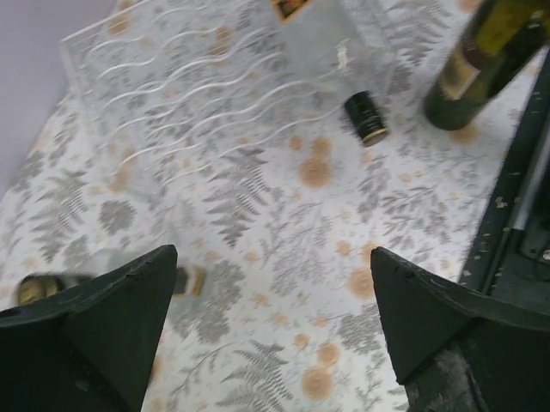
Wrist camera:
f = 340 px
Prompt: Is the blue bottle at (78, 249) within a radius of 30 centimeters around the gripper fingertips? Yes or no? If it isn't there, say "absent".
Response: absent

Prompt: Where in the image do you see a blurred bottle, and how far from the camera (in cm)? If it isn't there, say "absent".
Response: (39, 287), 22.0 centimeters

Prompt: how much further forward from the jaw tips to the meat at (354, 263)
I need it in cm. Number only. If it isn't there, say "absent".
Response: absent

